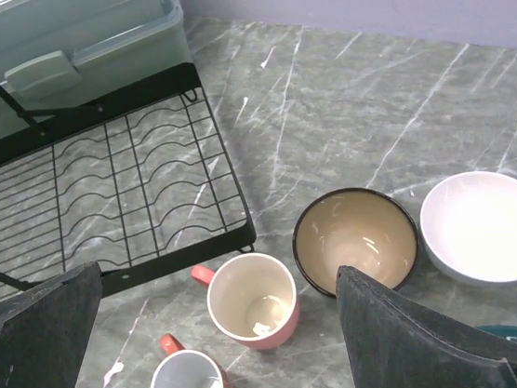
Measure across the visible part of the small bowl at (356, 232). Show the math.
Physical size ≈ 12.3 cm
Edges: (293, 249), (416, 231)
Size in pixels = √((416 − 293)² + (249 − 231)²) = 124 px
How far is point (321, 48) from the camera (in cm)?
61.8
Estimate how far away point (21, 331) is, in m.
0.095
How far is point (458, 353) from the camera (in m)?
0.070
